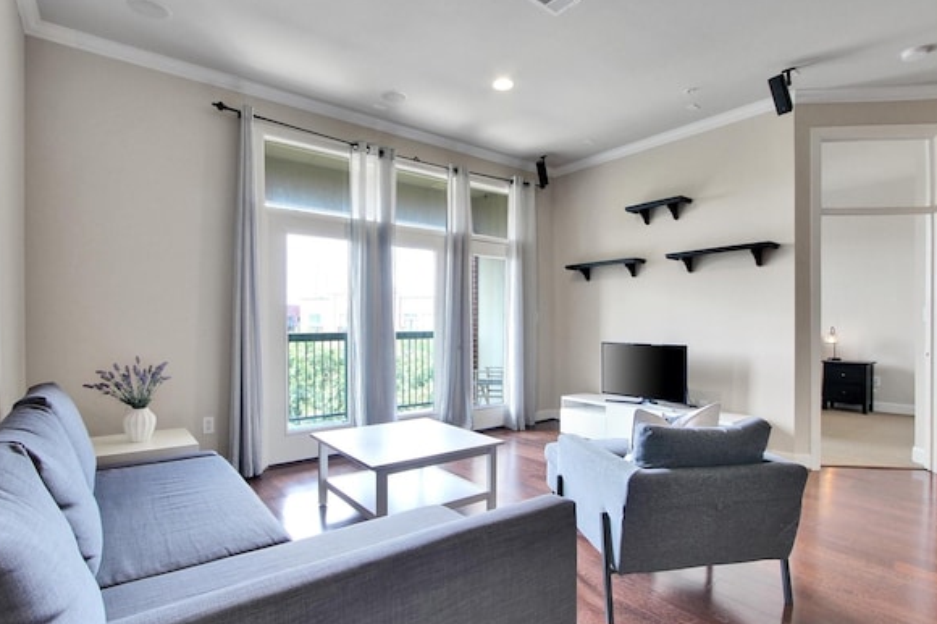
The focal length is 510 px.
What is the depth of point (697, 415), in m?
2.243
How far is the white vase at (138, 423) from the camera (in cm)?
299.6
